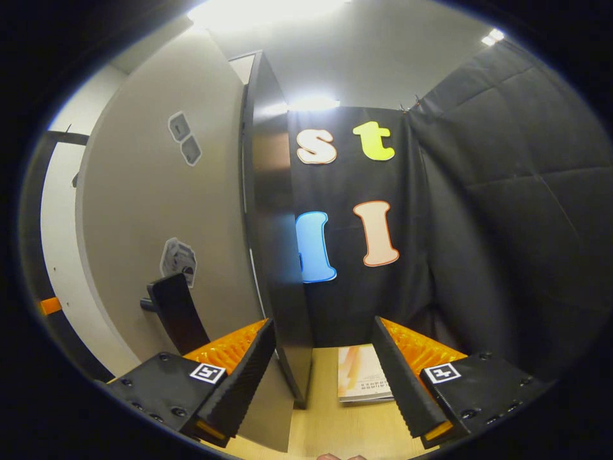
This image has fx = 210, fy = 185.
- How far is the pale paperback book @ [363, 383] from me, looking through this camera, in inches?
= 17.0
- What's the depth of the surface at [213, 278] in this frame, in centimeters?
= 20.7
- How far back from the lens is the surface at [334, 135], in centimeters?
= 92.0
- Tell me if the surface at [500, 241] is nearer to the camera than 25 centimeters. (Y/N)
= N
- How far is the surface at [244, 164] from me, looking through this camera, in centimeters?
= 29.1
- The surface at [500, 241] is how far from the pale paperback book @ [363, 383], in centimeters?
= 66.1
